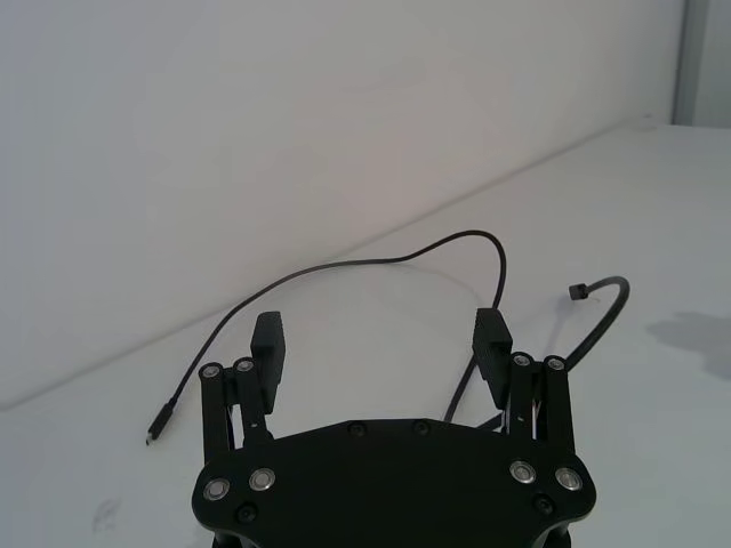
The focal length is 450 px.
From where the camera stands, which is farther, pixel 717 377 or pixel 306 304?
pixel 306 304

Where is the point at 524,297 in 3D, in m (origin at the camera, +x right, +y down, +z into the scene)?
(0.154, 0.021, 0.430)

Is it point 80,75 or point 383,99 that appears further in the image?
point 383,99

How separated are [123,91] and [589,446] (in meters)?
0.44

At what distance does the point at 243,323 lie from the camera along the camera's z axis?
0.46 meters

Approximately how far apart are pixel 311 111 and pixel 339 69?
0.174 ft

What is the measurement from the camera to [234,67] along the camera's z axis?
40.4 centimetres

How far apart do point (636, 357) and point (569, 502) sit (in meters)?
0.30

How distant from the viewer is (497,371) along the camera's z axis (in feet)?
0.51

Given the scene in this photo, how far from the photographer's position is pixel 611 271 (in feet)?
1.48

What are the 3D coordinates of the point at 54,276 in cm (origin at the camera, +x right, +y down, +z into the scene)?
(-26.7, 0.1, 38.4)

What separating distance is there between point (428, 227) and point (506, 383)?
448 millimetres

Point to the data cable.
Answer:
[342, 264]

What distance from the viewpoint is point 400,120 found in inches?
21.06

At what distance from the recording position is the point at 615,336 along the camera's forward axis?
14.62 inches

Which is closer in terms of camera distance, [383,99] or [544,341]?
[544,341]

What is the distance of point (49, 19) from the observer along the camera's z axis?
0.32 meters

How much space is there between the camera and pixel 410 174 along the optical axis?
57.6 centimetres
